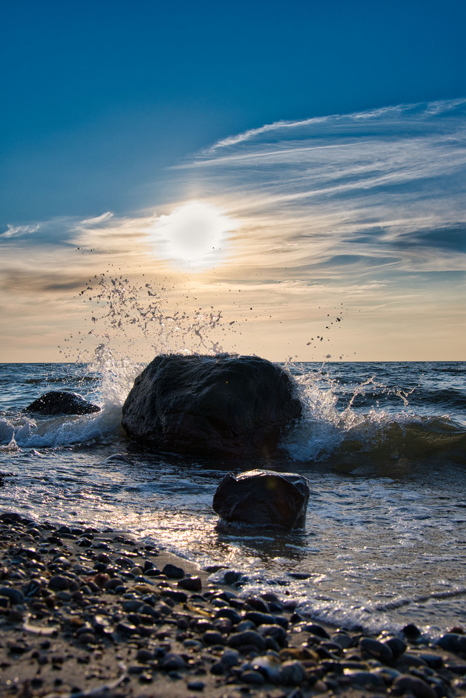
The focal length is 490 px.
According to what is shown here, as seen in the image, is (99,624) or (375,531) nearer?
(99,624)

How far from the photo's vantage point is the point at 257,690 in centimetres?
185

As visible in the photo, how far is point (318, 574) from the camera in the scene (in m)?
3.13

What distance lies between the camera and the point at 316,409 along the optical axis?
8.29 meters

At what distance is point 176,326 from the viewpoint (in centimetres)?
945

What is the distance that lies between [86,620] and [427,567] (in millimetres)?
2272

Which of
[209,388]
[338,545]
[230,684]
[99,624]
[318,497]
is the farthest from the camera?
[209,388]

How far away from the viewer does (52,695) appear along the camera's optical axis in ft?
5.70

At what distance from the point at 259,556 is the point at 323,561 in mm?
450

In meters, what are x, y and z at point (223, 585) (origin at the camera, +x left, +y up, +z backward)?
(0.06, -1.41, -2.91)

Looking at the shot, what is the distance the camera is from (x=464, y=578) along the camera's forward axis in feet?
10.3

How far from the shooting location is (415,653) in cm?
221

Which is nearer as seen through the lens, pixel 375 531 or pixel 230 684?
pixel 230 684

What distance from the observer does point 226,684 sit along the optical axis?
1.89 m

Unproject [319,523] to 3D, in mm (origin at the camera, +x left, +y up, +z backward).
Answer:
(-763, -1540, -4301)

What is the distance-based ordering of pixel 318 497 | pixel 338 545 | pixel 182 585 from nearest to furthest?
1. pixel 182 585
2. pixel 338 545
3. pixel 318 497

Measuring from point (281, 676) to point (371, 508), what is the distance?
318cm

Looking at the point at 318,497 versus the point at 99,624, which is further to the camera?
the point at 318,497

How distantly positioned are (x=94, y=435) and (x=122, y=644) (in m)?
6.93

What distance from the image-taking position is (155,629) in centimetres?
227

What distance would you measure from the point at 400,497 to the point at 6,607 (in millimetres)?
4189

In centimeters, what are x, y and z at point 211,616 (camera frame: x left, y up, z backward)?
(11, -134, -243)

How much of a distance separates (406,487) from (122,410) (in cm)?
503
